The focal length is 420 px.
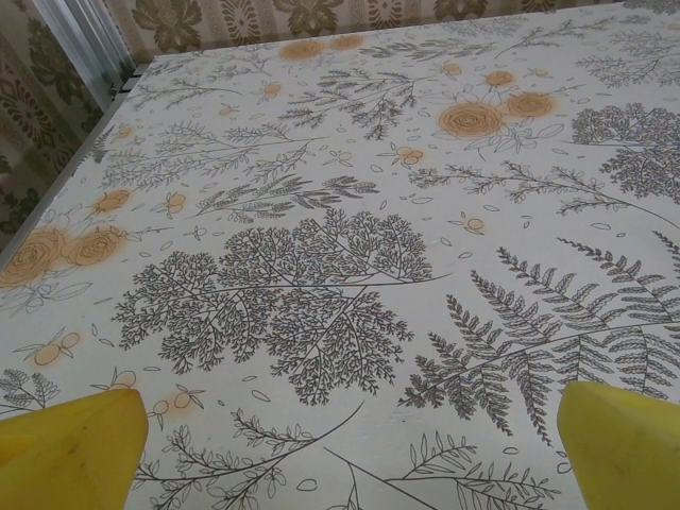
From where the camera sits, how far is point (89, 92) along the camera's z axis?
419mm

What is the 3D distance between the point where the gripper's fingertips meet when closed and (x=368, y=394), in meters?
0.072

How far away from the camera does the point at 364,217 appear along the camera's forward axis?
0.224 m

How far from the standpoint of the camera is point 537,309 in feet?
0.578

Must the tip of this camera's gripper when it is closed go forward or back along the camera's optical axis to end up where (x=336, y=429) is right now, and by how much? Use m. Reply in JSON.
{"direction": "forward", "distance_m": 0.061}

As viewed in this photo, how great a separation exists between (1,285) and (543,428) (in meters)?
0.277

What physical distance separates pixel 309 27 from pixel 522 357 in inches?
14.78

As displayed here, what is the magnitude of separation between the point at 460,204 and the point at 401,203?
0.104 feet

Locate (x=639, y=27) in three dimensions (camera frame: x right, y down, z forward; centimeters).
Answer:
(22.9, -17.8, 31.9)

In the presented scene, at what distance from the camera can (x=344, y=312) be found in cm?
18.7

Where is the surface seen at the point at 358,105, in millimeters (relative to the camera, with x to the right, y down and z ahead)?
(11, -108, 297)

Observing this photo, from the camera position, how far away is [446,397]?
0.516 ft

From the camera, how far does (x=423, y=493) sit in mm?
138

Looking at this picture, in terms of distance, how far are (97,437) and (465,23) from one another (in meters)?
0.400

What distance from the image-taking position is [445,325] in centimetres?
17.7

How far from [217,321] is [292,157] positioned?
12.2cm

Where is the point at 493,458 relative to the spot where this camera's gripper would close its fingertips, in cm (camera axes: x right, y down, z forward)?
(5.0, 3.6, 4.8)

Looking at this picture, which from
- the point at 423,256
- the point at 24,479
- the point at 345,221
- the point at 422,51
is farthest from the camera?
the point at 422,51

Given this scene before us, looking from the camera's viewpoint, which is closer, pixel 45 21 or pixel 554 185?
pixel 554 185

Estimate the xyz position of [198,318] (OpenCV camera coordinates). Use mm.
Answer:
(-69, 30, 196)

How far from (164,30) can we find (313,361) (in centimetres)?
40.2

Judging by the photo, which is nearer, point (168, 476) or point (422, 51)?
point (168, 476)

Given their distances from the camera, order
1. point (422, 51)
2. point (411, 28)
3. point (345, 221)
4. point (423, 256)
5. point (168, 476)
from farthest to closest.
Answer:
point (411, 28), point (422, 51), point (345, 221), point (423, 256), point (168, 476)

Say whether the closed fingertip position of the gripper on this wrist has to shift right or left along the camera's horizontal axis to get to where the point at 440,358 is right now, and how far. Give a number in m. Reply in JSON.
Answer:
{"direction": "right", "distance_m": 0.037}

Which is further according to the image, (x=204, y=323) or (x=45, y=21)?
(x=45, y=21)

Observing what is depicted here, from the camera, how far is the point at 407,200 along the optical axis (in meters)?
0.228

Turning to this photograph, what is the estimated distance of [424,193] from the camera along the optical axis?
0.754 ft
